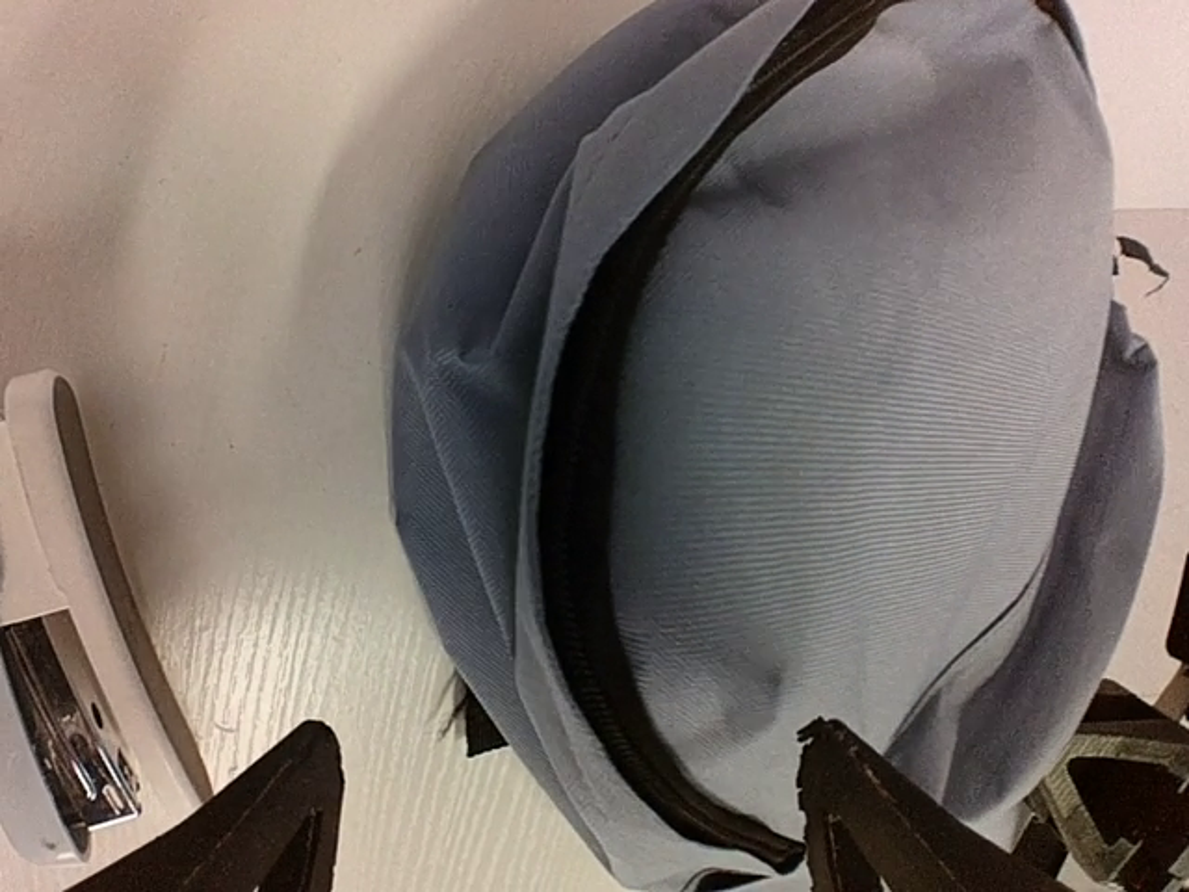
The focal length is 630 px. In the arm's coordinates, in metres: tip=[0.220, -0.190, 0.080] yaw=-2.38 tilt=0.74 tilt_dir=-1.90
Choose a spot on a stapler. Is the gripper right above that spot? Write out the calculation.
Stapler: pixel (93, 725)
Going straight down, the gripper lands at: (386, 604)
Gap right in the picture ~ -0.077 m
Gap up in the picture ~ -0.005 m
Picture right, in the arm's axes = (cos(yaw), sin(yaw)) = (cos(-2.38), sin(-2.38)) = (-0.724, -0.690)
Picture up, in the arm's axes = (-sin(yaw), cos(yaw)) = (0.690, -0.724)
Move = gap right * picture right + gap up * picture up = -0.077 * (-0.724, -0.690) + (-0.005) * (0.690, -0.724) = (0.052, 0.057) m
Goal = tip + move = (0.220, -0.190) + (0.052, 0.057) = (0.272, -0.133) m
Length of the move = sqrt(0.052**2 + 0.057**2) = 0.077 m
Lined up (within 0.02 m)? 0.077 >= 0.02, so no
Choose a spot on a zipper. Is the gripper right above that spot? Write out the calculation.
Zipper: pixel (580, 428)
Going straight down, the gripper lands at: (386, 604)
Gap right in the picture ~ 0.015 m
Gap up in the picture ~ 0.051 m
Picture right, in the arm's axes = (cos(yaw), sin(yaw)) = (cos(-2.38), sin(-2.38)) = (-0.724, -0.690)
Picture up, in the arm's axes = (-sin(yaw), cos(yaw)) = (0.690, -0.724)
Move = gap right * picture right + gap up * picture up = 0.015 * (-0.724, -0.690) + 0.051 * (0.690, -0.724) = (0.024, -0.047) m
Goal = tip + move = (0.220, -0.190) + (0.024, -0.047) = (0.244, -0.237) m
Length of the move = sqrt(0.024**2 + (-0.047)**2) = 0.053 m
Lined up (within 0.02 m)? 0.053 >= 0.02, so no
